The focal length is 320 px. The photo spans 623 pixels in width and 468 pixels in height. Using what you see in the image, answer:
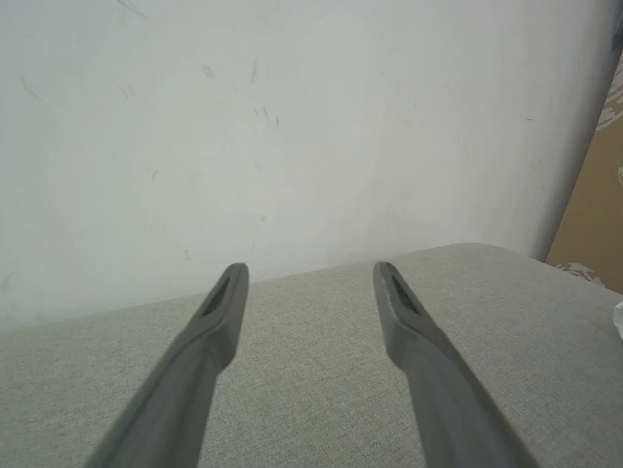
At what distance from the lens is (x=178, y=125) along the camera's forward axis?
0.432 meters

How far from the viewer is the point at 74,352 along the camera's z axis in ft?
0.965

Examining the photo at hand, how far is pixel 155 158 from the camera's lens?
435 mm

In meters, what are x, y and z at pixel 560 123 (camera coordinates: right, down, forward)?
(0.658, -0.293, 0.801)

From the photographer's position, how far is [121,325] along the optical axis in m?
0.334

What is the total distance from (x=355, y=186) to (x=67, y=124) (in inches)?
17.03

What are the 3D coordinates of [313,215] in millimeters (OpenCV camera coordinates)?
(2, -33, 579)

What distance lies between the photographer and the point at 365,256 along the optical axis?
2.201 feet

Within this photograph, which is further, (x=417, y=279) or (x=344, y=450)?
(x=417, y=279)

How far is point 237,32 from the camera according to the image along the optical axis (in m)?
0.416

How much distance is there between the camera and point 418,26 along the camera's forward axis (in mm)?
520

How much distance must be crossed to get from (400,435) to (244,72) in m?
0.452

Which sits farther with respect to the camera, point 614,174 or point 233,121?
point 614,174

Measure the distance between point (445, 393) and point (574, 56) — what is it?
1.014m

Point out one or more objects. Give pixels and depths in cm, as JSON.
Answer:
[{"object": "plain white wall", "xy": [169, 129], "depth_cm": 42.9}]

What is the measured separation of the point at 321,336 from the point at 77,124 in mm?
381

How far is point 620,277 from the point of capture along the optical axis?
0.774m

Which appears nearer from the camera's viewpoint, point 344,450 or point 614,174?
point 344,450
